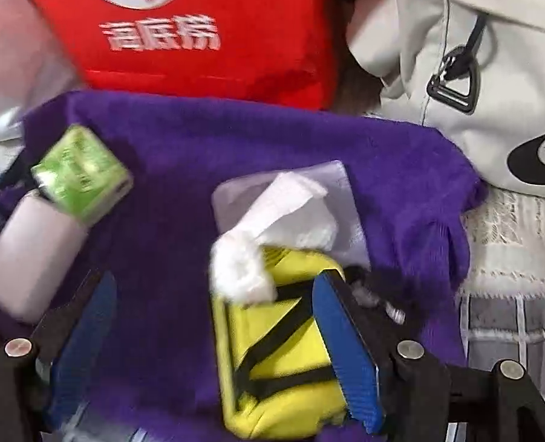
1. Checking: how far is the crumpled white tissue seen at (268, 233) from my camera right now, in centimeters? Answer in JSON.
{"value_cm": 19}
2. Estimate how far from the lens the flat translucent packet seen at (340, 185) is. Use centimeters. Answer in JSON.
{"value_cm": 24}
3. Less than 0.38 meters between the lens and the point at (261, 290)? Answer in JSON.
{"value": true}
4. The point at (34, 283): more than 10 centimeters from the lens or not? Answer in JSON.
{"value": true}
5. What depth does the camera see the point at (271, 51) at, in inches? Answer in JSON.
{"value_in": 9}
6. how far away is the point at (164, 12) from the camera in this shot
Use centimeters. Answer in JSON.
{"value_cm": 21}
